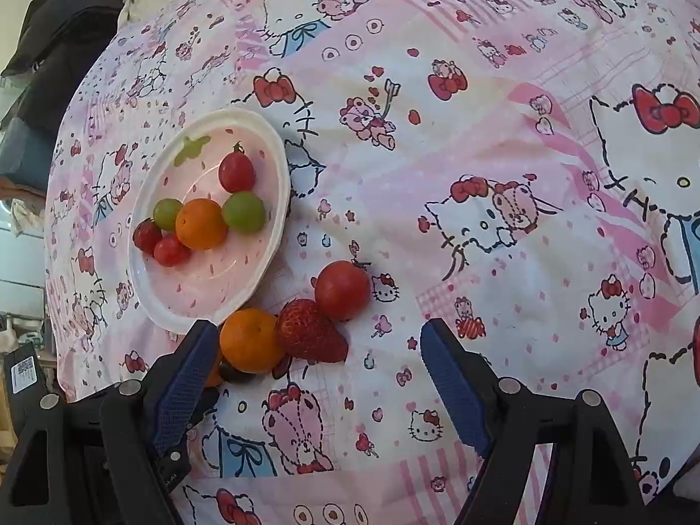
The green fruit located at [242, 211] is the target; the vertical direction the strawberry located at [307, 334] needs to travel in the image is up.
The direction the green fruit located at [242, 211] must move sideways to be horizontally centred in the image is right.
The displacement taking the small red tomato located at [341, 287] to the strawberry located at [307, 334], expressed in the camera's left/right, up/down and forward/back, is 0.7 in left, 1.1 in down and 0.0 in forward.
